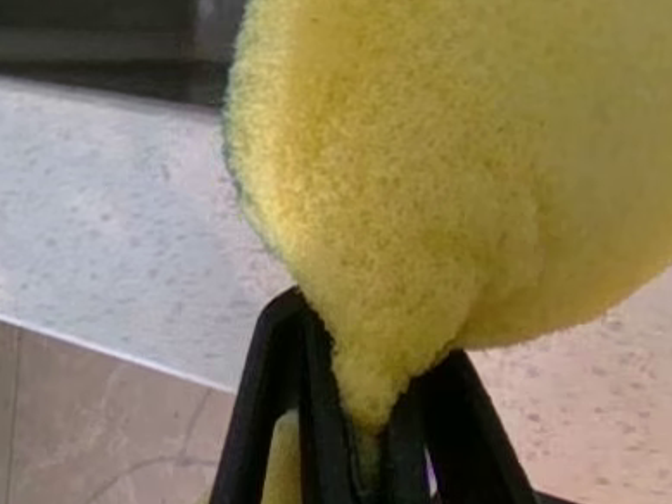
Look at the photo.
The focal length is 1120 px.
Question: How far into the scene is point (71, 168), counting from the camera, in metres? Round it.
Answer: It's 0.46 metres away.

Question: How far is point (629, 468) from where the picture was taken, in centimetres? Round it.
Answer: About 35 centimetres.

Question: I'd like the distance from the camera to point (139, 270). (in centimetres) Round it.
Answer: 44 centimetres, roughly.

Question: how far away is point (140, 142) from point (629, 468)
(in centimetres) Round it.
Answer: That's roughly 22 centimetres.

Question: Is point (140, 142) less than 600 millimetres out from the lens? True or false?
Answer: true

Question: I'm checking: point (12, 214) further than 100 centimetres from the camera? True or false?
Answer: false

